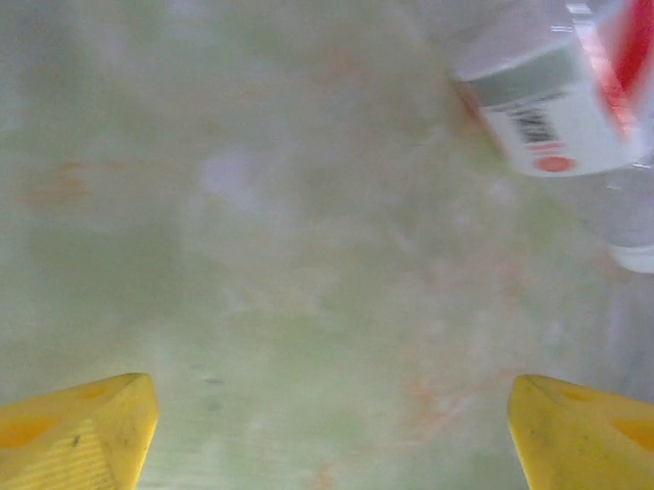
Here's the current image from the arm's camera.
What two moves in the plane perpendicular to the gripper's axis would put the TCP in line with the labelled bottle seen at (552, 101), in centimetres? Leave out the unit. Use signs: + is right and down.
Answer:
(6.9, -5.1)
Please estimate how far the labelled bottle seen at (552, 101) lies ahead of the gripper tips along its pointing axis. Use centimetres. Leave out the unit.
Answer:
6.4
